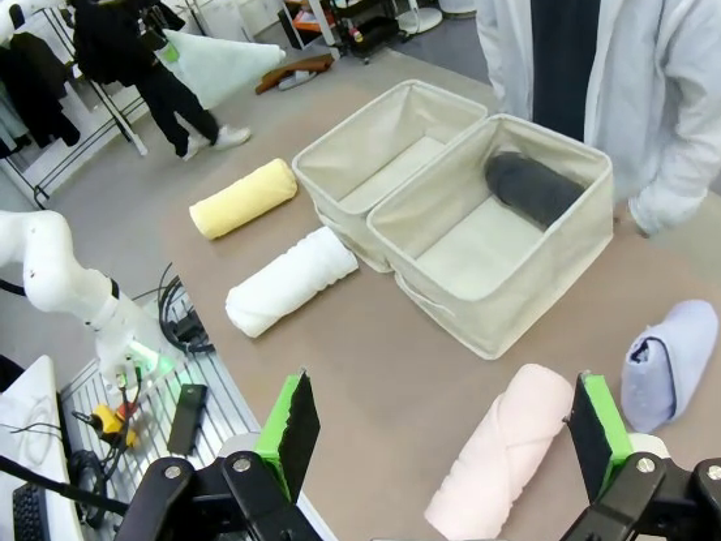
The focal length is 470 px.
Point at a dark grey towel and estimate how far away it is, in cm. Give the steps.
Position in the image: (540, 193)
Endpoints: (516, 211), (542, 164)
Size in the image = sqrt((542 - 516)^2 + (211 - 164)^2) = 54 px
True size: about 8.2 cm
Distance = focal length * true size / size in the image = 470 * 8.2 / 54 = 71.4 cm
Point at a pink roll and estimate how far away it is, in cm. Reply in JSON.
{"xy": [500, 459], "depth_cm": 46.3}
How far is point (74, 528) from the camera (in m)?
0.652
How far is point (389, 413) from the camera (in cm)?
59.9
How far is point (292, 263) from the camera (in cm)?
70.4
